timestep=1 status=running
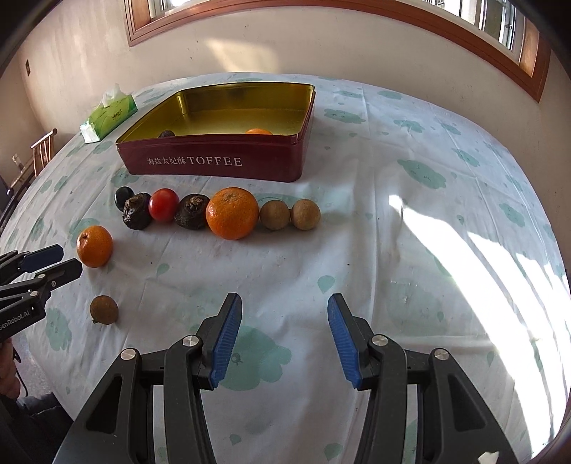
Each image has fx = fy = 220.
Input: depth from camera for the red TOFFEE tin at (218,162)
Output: 201 millimeters
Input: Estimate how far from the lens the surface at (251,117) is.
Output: 292 millimeters
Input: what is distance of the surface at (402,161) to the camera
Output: 231 millimeters
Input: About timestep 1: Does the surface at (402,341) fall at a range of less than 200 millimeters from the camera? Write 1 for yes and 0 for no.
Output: 1
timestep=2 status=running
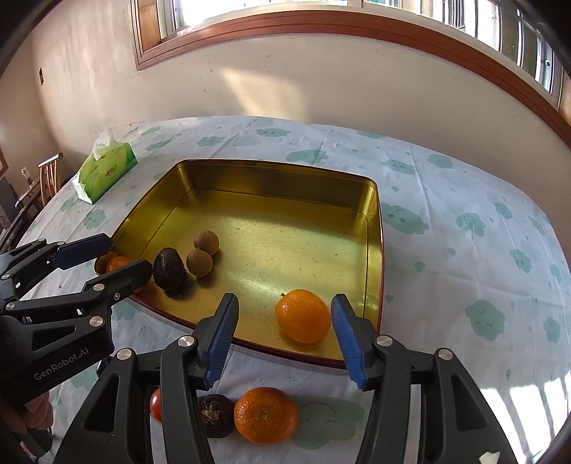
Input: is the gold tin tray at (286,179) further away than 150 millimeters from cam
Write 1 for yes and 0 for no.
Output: 1
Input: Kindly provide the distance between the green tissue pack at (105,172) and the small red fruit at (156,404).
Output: 394 millimeters
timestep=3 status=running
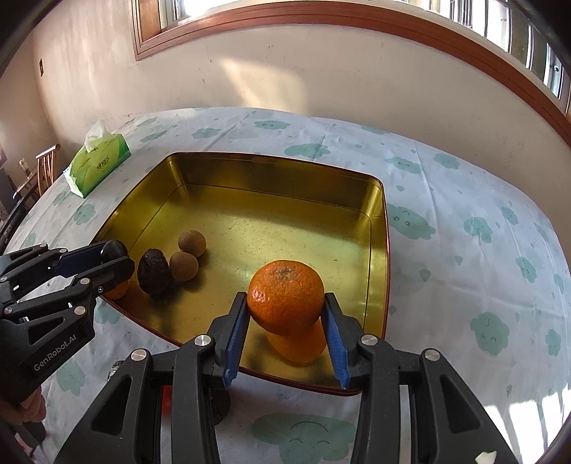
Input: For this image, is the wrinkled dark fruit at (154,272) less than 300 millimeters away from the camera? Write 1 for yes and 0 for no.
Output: 1
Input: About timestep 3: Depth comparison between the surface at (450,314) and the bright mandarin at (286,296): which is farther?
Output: The surface at (450,314)
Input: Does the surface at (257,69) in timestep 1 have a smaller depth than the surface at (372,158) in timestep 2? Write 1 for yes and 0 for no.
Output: 0
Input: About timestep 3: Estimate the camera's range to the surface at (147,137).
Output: 388 millimeters
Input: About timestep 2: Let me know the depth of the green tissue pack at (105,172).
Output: 292 millimeters
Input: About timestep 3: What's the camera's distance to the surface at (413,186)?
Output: 255 millimeters
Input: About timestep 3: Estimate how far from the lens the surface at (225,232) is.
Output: 209 millimeters
